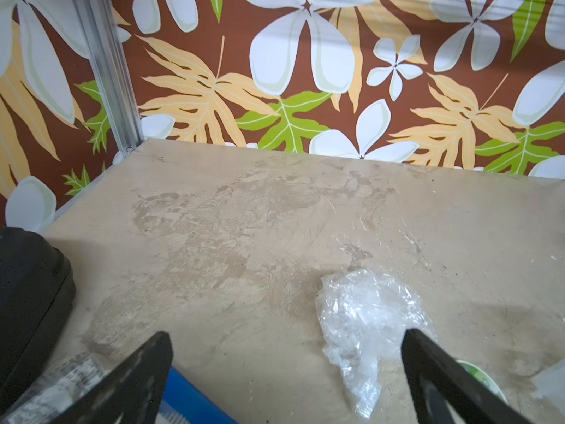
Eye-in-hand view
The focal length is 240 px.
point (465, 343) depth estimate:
20.9 cm
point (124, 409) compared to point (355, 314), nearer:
point (124, 409)
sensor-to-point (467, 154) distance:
50.2 cm
